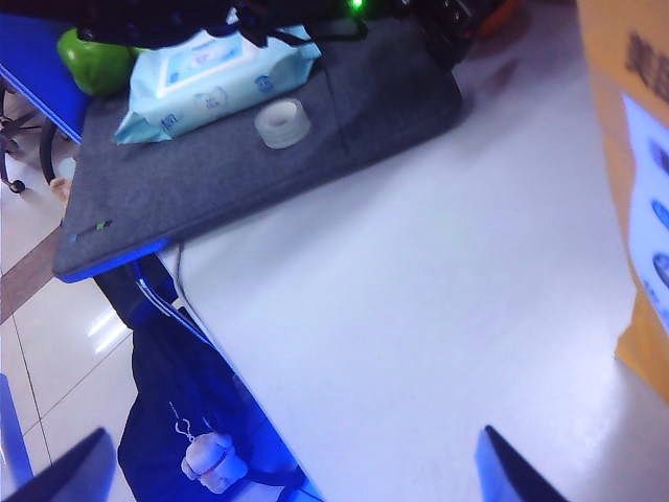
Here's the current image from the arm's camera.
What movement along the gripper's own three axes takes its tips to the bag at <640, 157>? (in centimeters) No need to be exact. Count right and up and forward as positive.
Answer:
7, 4, 4
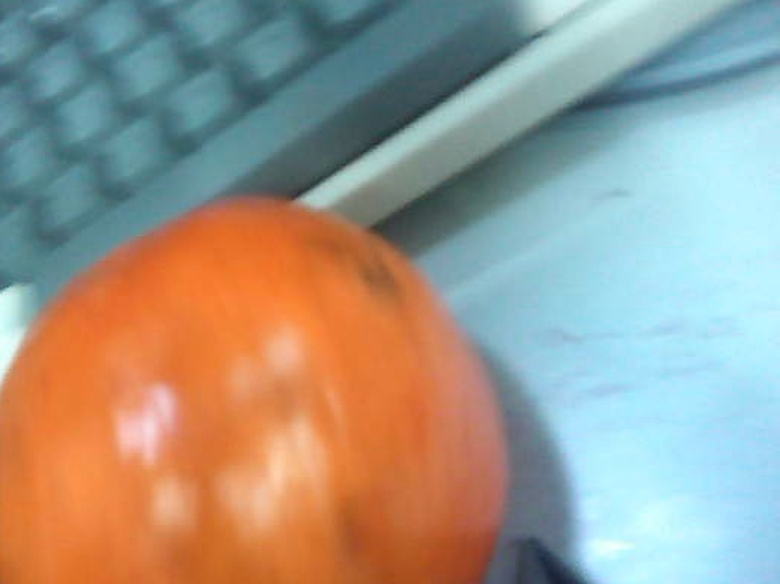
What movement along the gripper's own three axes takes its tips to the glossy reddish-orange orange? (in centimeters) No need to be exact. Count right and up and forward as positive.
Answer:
0, 3, 0
